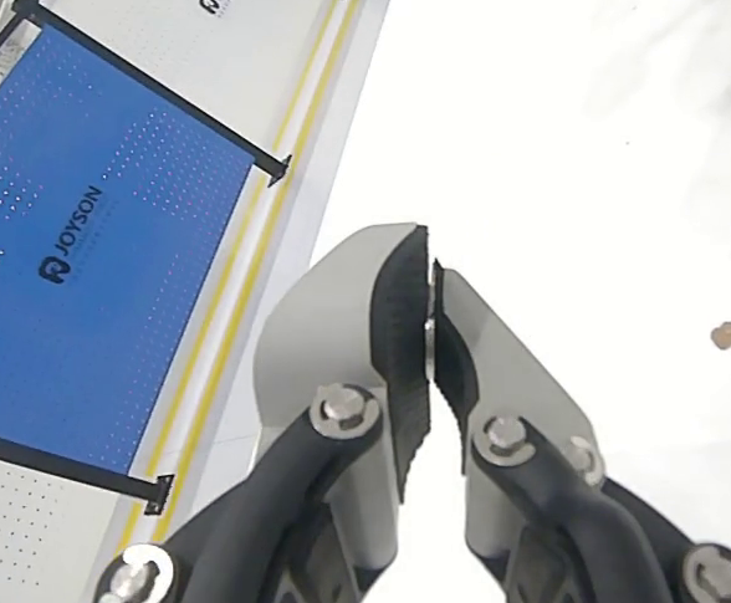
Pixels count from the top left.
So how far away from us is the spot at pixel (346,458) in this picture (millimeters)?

87 mm.

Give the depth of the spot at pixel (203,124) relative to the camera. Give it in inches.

100 in.

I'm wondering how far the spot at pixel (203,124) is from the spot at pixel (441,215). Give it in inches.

92 in.

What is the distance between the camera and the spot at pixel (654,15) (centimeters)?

32 cm.

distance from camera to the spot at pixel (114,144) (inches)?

90 in.

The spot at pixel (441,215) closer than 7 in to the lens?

No.

